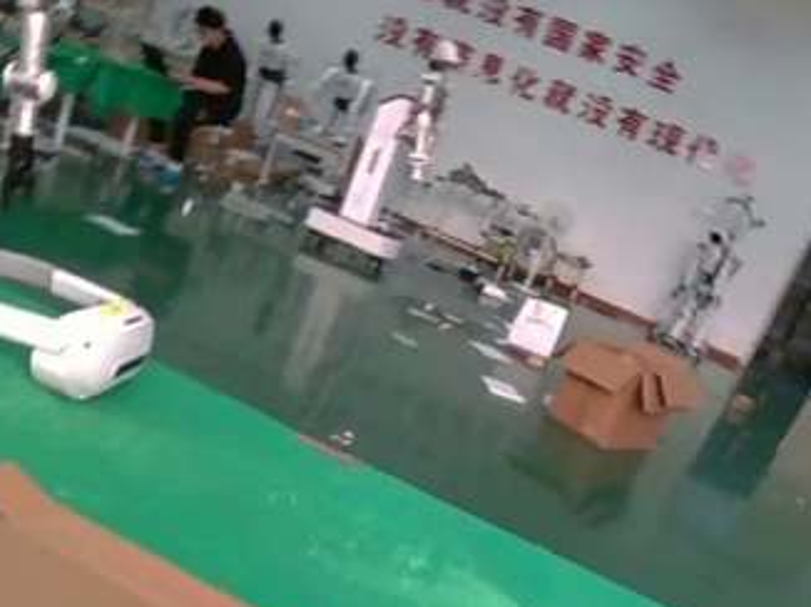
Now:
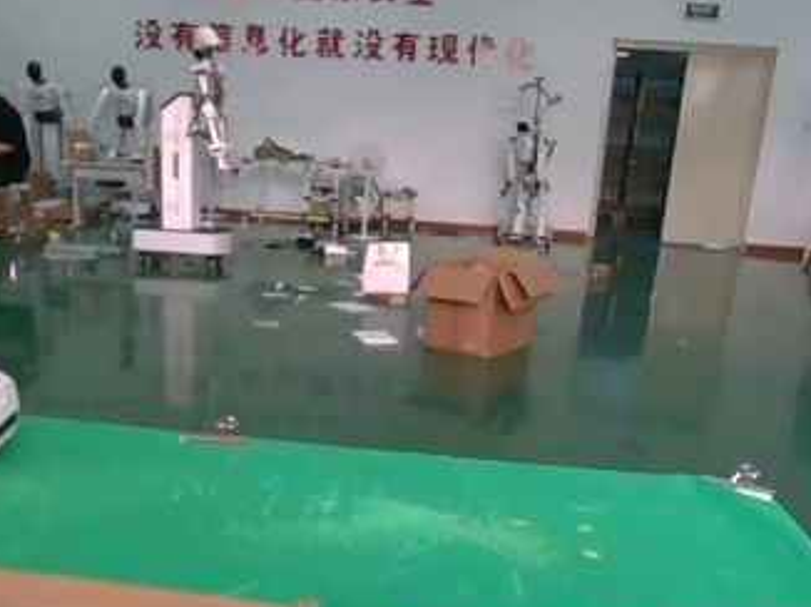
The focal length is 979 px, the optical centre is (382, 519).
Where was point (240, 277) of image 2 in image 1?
[394, 285]
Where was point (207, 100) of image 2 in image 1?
[425, 110]
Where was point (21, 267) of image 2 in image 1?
[196, 205]
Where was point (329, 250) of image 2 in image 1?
[488, 289]
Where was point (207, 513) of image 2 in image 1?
[294, 527]
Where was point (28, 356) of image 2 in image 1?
[171, 290]
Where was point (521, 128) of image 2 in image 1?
[713, 238]
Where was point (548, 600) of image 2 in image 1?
out of view
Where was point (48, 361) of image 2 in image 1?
[188, 301]
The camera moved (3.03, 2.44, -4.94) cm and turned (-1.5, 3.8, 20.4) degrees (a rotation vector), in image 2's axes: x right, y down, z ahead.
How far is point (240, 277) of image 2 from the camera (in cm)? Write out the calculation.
In image 1: (394, 285)
Lens distortion: small
With the camera's turn undone = (394, 285) rotated by (1.5, -3.8, -20.4) degrees = (242, 279)
Disparity in x = 242 - 240 = 2 px, too small to triangulate
Estimated depth ≈ 563.8 cm
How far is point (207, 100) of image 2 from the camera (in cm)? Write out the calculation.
In image 1: (425, 110)
Lens distortion: small
With the camera's turn undone = (425, 110) rotated by (1.5, -3.8, -20.4) degrees = (209, 101)
Disparity in x = 209 - 207 = 2 px, too small to triangulate
Estimated depth ≈ 554.8 cm
